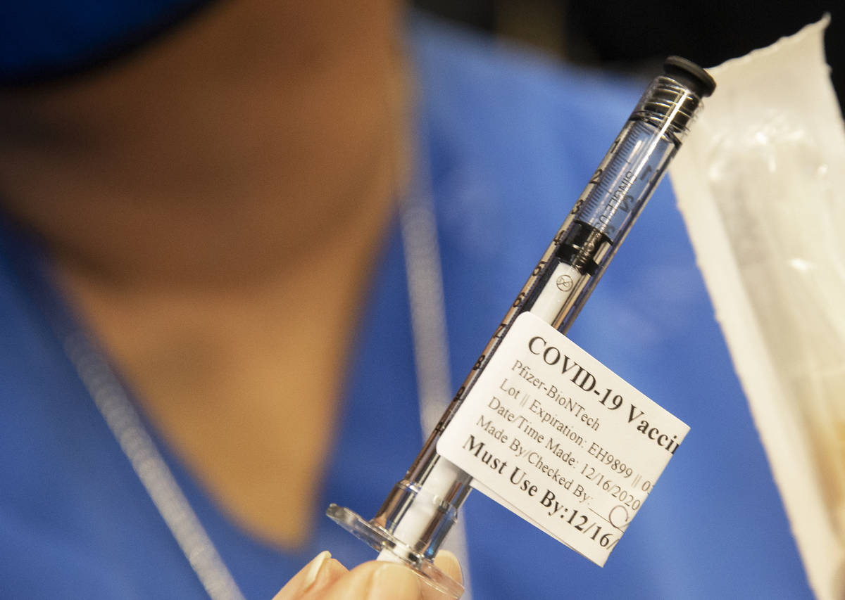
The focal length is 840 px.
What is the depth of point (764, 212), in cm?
14.3
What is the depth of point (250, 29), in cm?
17.2
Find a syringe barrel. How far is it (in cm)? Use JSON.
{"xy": [558, 283], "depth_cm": 12.7}
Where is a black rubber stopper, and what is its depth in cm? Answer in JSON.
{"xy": [689, 75], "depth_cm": 12.4}
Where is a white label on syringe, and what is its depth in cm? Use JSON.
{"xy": [561, 439], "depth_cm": 12.3}
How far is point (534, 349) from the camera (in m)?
0.12
